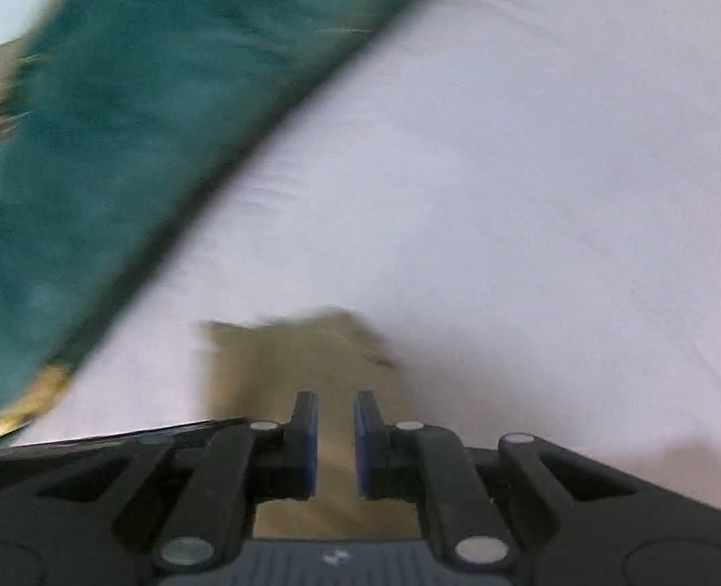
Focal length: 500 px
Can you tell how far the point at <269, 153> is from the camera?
0.516 m
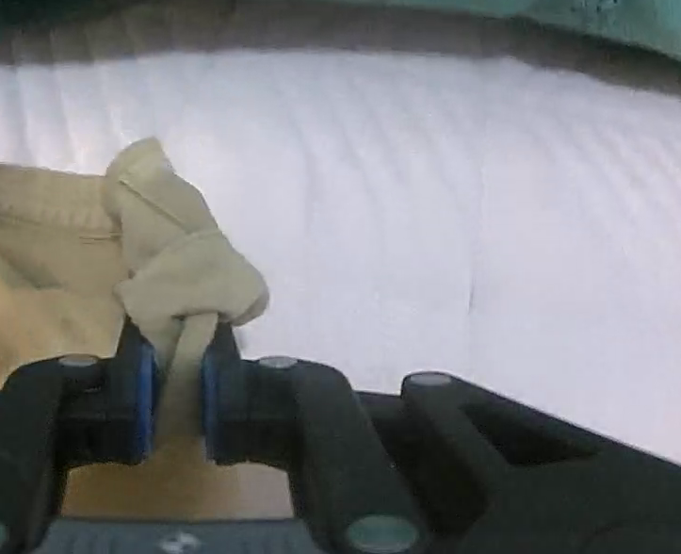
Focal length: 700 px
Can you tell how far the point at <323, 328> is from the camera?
0.249 m
